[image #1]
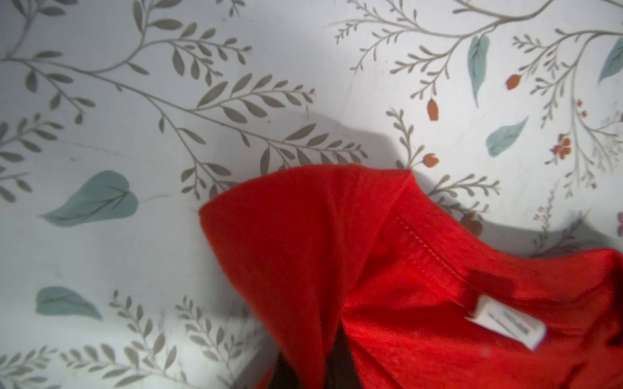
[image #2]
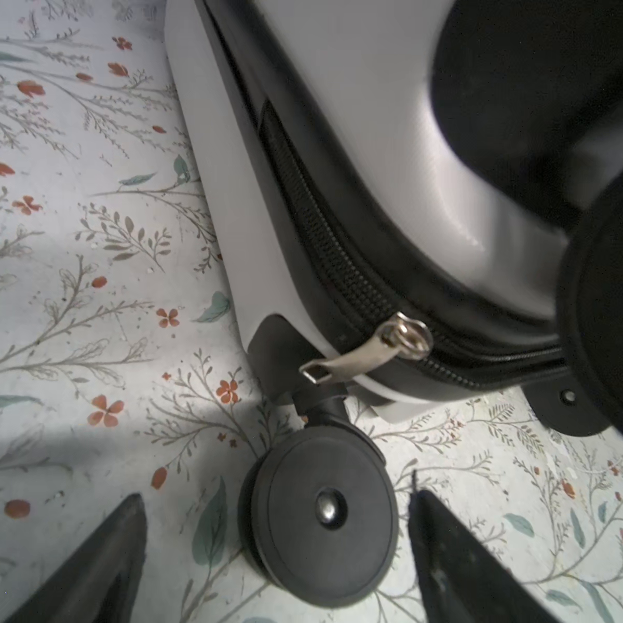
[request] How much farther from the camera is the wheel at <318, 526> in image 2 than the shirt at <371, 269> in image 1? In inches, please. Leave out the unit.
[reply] 0.9
